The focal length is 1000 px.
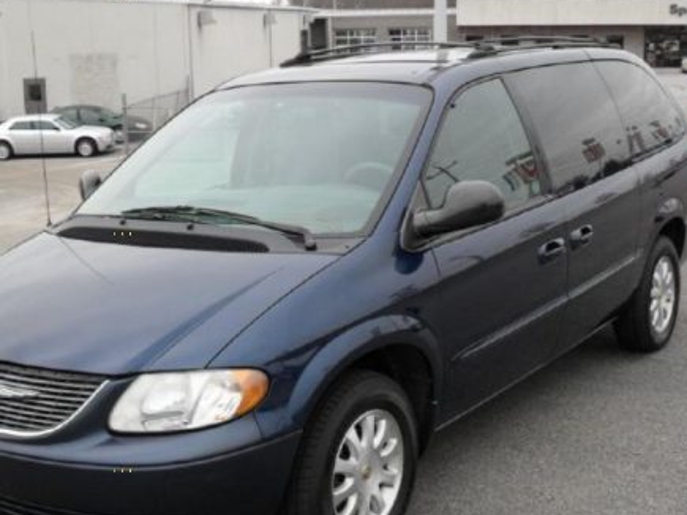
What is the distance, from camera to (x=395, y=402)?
3589 millimetres

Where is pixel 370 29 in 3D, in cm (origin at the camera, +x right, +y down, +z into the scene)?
(190, -1630, 7243)

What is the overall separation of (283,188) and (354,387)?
1.09 m

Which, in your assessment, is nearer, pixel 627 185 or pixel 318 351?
pixel 318 351

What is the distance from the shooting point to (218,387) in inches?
121

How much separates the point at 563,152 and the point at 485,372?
51.0 inches

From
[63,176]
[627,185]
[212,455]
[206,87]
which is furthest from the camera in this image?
[206,87]

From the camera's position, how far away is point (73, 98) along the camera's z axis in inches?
1650

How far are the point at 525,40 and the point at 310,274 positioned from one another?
2684mm

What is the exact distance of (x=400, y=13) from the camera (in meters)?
72.7

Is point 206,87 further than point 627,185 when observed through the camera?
Yes

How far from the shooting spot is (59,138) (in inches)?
1257

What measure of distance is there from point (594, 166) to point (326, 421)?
2491mm

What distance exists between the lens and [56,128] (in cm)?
3211

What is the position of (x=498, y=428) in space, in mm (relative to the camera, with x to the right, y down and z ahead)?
(750, 831, 4862)

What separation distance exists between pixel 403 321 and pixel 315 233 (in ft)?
1.61

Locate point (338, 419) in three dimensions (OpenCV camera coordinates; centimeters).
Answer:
(-2, 54, 332)

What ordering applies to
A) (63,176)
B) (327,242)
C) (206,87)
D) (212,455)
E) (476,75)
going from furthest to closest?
(206,87) → (63,176) → (476,75) → (327,242) → (212,455)

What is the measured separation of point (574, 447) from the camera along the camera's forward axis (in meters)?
4.61

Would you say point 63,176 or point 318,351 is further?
point 63,176

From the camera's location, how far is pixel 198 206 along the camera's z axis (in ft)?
13.8

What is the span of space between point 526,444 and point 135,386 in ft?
7.35

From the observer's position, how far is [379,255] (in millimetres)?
3685
